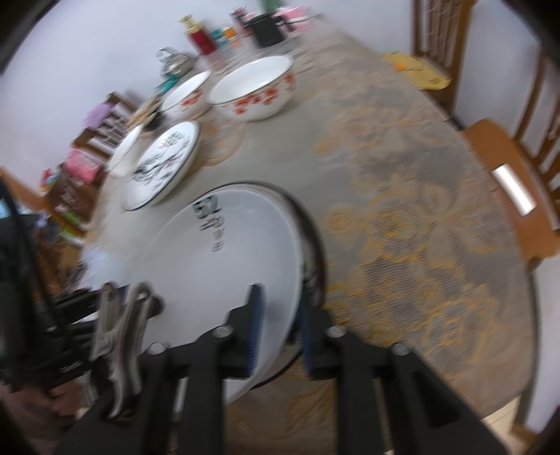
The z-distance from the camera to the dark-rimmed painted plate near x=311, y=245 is 138 mm.
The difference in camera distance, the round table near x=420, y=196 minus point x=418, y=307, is 29 mm.
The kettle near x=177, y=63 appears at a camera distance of 604 mm.
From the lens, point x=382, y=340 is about 130 mm away.
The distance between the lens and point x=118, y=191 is 406 mm.
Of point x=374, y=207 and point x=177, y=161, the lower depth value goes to point x=374, y=207.
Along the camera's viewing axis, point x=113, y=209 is 380 mm out.
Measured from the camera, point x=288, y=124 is 251 mm away.
